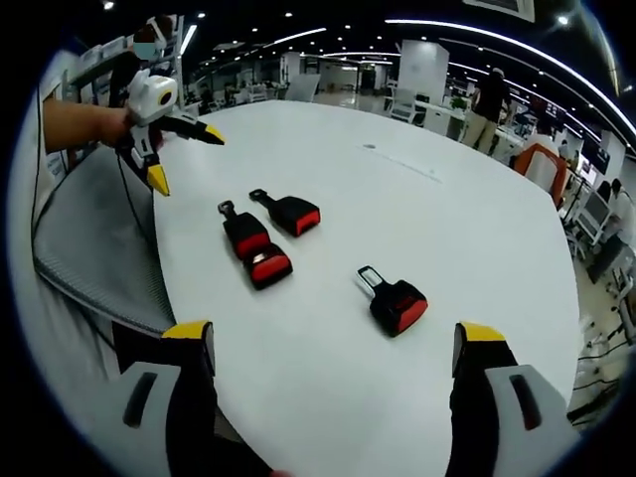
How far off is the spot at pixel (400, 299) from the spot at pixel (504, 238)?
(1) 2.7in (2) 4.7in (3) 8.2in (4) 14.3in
(4)
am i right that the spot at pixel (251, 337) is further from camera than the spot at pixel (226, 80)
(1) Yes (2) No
(2)
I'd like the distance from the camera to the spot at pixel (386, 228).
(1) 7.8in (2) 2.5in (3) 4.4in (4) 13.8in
(4)
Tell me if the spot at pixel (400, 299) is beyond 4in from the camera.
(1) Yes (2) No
(1)
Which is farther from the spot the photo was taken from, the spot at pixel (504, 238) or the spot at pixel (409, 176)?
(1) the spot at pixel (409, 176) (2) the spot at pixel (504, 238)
(1)
